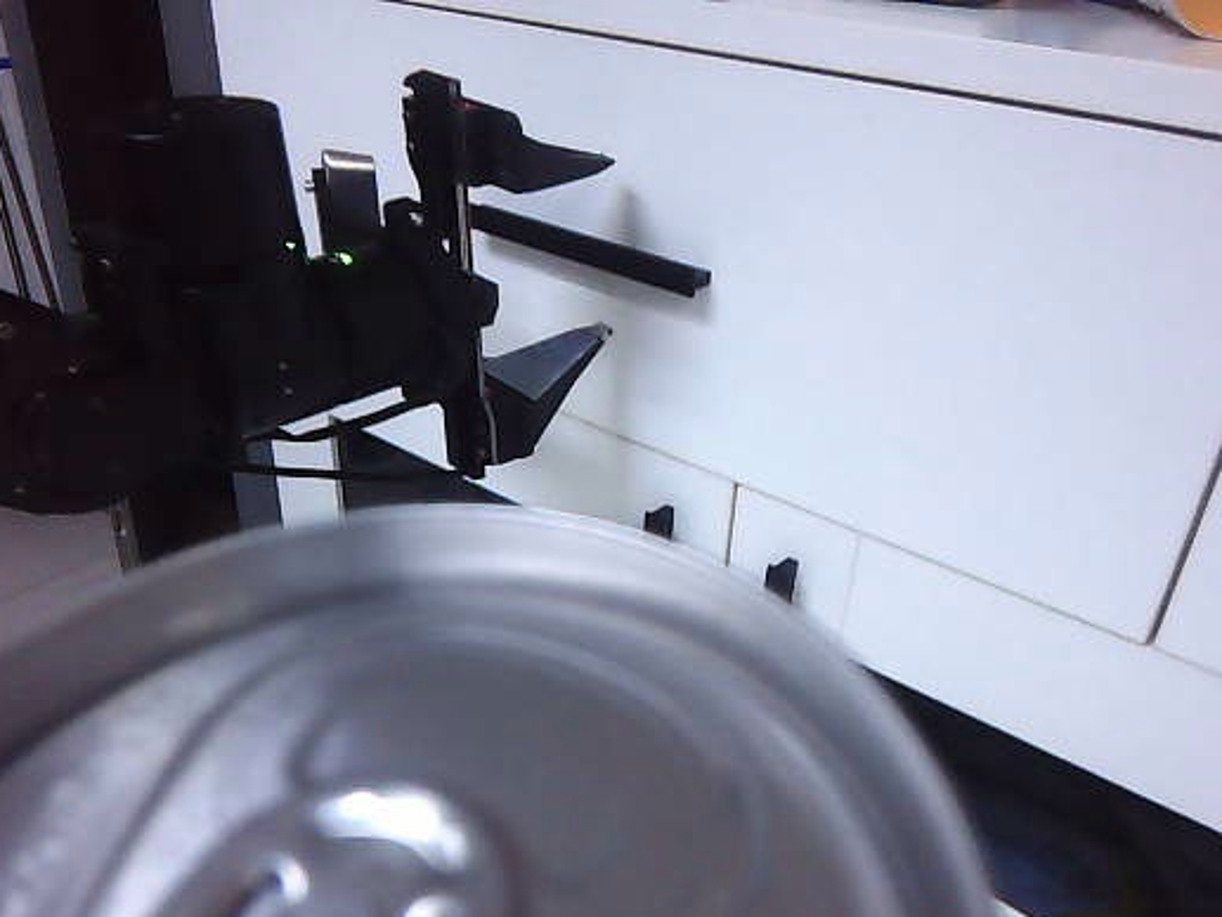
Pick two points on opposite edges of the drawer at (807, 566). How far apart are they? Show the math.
Physical size ≈ 6.6 cm
Opposite edges: (734, 536), (850, 584)
Apparent size = √((850 − 734)² + (584 − 536)²) = 126 px
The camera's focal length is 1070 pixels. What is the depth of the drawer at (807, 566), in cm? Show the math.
Distance = focal length × physical size / apparent size = 1070 × 6.6 / 126 = 56.0 cm
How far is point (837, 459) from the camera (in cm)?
49.5
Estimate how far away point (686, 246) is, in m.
0.50
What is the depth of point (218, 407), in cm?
37.2
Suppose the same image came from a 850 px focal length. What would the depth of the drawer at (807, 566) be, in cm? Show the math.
Distance = focal length × physical size / apparent size = 850 × 6.6 / 126 = 44.5 cm
